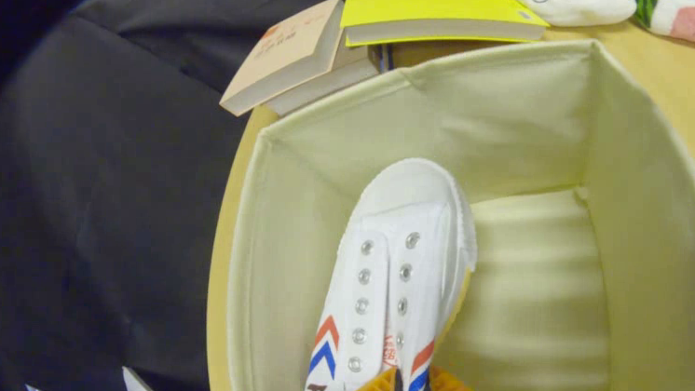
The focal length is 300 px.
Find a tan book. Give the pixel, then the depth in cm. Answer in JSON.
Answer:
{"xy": [289, 54], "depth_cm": 31.5}

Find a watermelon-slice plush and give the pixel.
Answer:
(693, 20)

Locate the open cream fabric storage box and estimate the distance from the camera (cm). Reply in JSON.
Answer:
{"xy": [647, 276], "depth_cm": 8.5}

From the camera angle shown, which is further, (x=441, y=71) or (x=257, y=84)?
(x=257, y=84)

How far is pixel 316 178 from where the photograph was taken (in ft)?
0.658

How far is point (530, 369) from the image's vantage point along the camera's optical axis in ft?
0.518

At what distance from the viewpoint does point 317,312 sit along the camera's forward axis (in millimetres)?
171

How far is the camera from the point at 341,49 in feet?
1.020

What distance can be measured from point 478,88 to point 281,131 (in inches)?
4.26

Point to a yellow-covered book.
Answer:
(436, 15)

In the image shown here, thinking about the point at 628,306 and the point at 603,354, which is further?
the point at 603,354

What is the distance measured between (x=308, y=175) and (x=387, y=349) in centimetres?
12.8

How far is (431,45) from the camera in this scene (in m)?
0.381

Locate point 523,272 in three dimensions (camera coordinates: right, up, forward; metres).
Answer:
(0.135, -0.066, 0.197)

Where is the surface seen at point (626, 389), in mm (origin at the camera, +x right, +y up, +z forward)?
(164, -129, 80)

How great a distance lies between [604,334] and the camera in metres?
0.135

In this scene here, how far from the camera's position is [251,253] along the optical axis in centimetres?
14.7

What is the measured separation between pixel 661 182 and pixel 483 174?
0.130 meters

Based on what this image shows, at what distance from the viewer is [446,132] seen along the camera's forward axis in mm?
162

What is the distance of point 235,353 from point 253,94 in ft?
1.071

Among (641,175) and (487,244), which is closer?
(641,175)
